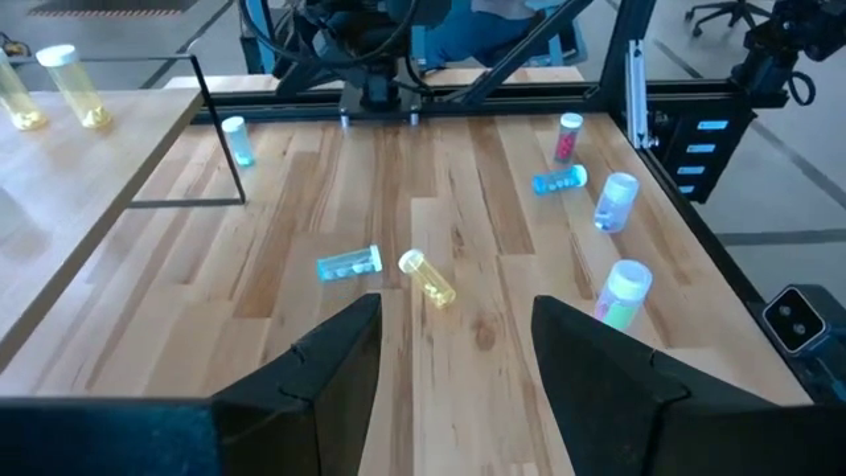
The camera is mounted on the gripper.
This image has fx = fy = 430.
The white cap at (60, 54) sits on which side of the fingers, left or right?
That's left.

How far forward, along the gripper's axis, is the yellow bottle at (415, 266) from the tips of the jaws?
I'd say 11.5 inches.

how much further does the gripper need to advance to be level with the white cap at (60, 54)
Roughly 10.6 inches.

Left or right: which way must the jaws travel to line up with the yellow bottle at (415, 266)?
My answer: left.

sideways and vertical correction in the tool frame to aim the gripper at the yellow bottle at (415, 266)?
The gripper should go 0.8 inches to the left and 4.4 inches down.

